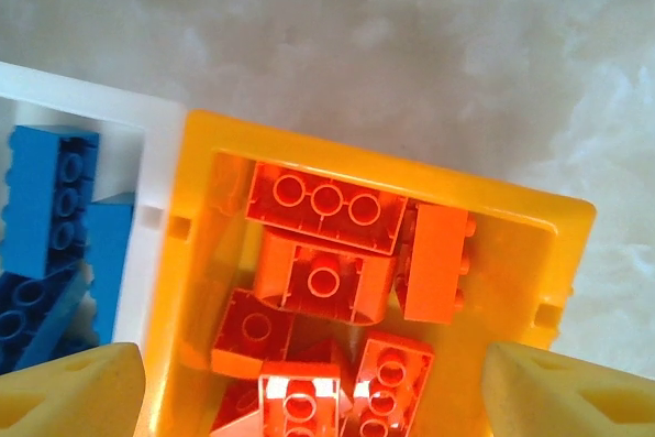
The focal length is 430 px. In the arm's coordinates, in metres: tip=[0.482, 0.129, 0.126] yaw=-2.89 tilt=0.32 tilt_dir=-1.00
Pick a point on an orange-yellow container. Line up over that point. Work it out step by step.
Orange-yellow container: pixel (453, 179)
Going straight down, the gripper lands at: (332, 254)
Offset right in the picture ~ 0.036 m
Offset up in the picture ~ 0.036 m
Picture right, in the arm's axes = (cos(yaw), sin(yaw)) = (cos(-2.89), sin(-2.89)) = (-0.969, -0.249)
Picture up, in the arm's axes = (-sin(yaw), cos(yaw)) = (0.249, -0.969)
Move = offset right * picture right + offset up * picture up = 0.036 * (-0.969, -0.249) + 0.036 * (0.249, -0.969) = (-0.026, -0.044) m
Goal = tip + move = (0.482, 0.129) + (-0.026, -0.044) = (0.456, 0.085) m
Length of the move = sqrt((-0.026)**2 + (-0.044)**2) = 0.051 m
Lined up already (within 0.02 m)? 0.051 >= 0.02, so no
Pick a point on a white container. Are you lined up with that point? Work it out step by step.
White container: pixel (68, 90)
Going straight down, the gripper lands at: (332, 254)
Offset right in the picture ~ -0.074 m
Offset up in the picture ~ 0.061 m
Picture right, in the arm's axes = (cos(yaw), sin(yaw)) = (cos(-2.89), sin(-2.89)) = (-0.969, -0.249)
Picture up, in the arm's axes = (-sin(yaw), cos(yaw)) = (0.249, -0.969)
Move = offset right * picture right + offset up * picture up = -0.074 * (-0.969, -0.249) + 0.061 * (0.249, -0.969) = (0.087, -0.041) m
Goal = tip + move = (0.482, 0.129) + (0.087, -0.041) = (0.569, 0.088) m
Length of the move = sqrt(0.087**2 + (-0.041)**2) = 0.096 m
Lined up (within 0.02 m)? 0.096 >= 0.02, so no
